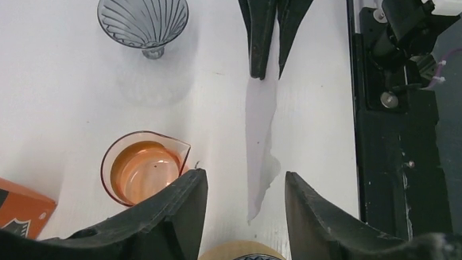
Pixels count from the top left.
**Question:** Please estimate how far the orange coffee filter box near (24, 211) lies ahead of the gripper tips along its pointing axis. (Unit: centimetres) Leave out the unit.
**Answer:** 6.0

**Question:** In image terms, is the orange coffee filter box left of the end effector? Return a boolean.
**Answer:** True

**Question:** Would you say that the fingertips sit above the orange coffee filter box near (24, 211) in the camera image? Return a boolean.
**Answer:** True

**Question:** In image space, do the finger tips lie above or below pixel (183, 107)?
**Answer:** Below

